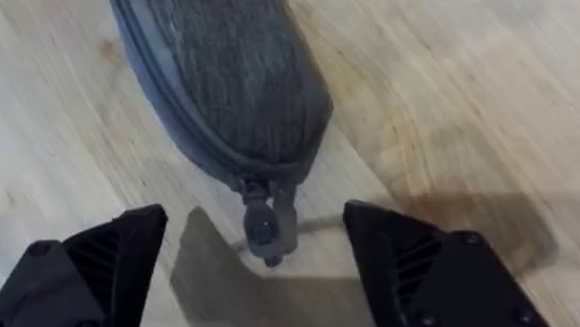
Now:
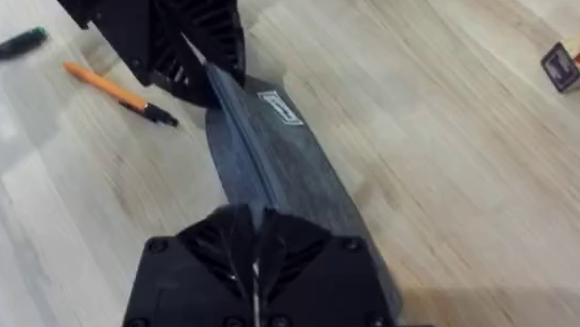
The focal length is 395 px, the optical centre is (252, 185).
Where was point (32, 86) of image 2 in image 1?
out of view
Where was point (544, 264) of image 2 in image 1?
[541, 35]
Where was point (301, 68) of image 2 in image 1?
out of view
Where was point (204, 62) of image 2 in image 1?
out of view
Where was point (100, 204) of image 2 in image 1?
out of view
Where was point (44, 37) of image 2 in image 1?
out of view
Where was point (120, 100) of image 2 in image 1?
out of view
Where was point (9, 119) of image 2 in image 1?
out of view
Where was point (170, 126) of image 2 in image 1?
out of view
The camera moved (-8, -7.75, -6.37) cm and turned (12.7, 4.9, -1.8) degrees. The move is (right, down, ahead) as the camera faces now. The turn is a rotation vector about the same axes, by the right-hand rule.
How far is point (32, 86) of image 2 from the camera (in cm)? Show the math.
In image 1: out of view, so can't triangulate
Depth by eye ≈ 41.0 cm
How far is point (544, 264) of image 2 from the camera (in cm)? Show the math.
In image 1: (541, 35)
Lens distortion: small
Corrected for the turn = (541, 35) rotated by (-12.7, -4.9, 1.8) degrees = (482, 142)
Parallax in y = 142 − 264 = -122 px
Pixels from centre = 142 − 185 = -43 px
Depth = (focal length × move down − pixels from centre × move ahead) / parallax = (395 × (-7.75) − (-43) × (-6.37)) / (-122) = (-3061.25 − 273.91) / (-122) = -3335.16 / (-122) = 27.3 cm
